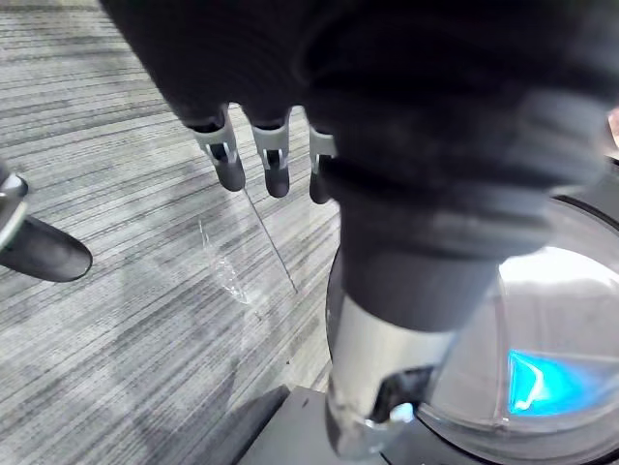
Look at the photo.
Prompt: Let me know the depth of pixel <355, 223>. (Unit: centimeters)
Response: 6.2 centimeters

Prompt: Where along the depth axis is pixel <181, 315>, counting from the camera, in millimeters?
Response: 485 millimeters

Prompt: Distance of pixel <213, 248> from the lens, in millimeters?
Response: 540 millimeters

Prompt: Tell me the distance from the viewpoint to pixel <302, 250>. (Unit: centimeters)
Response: 70.9 centimeters

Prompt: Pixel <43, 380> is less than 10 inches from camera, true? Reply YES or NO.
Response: NO

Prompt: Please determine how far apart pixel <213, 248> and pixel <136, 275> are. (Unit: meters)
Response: 0.131 meters

